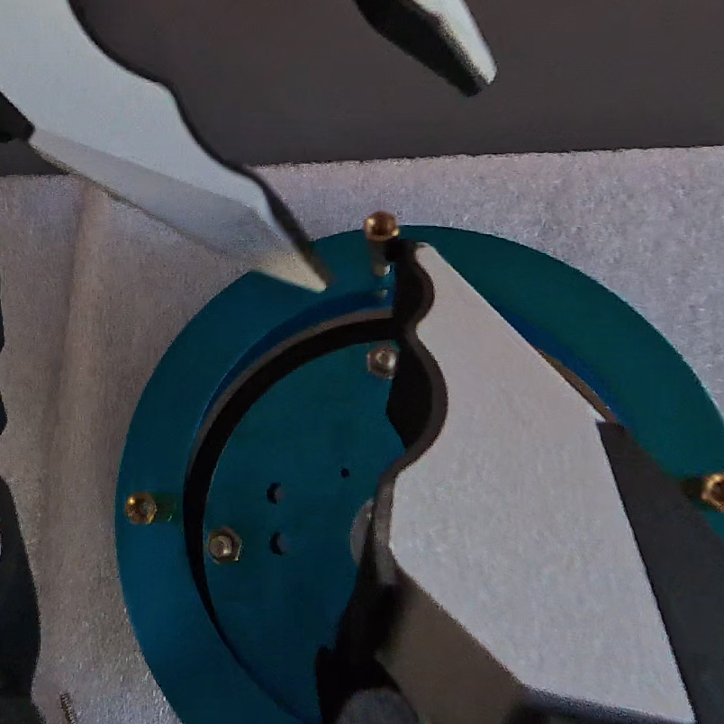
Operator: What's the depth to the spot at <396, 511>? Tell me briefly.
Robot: Approximately 8.2 cm.
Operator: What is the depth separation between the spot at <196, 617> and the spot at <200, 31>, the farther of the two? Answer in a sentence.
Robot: That's about 6.0 cm.
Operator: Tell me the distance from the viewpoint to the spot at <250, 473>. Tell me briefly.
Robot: About 15.3 cm from the camera.
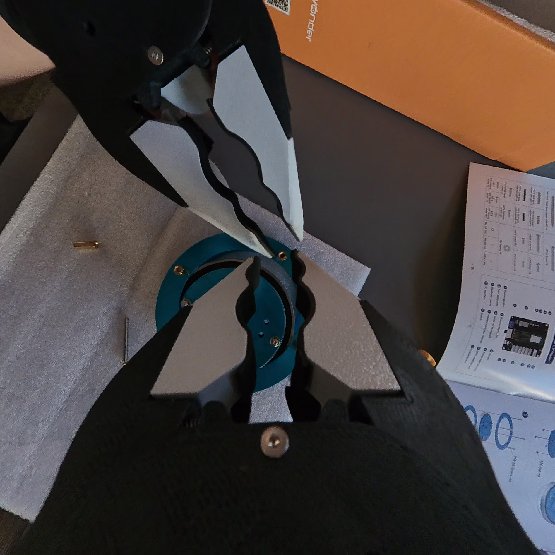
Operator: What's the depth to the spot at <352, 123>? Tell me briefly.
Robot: Approximately 21.6 cm.
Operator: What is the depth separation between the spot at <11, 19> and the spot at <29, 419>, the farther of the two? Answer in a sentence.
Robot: That's about 4.9 cm.
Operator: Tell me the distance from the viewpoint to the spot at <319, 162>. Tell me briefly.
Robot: About 21.3 cm from the camera.
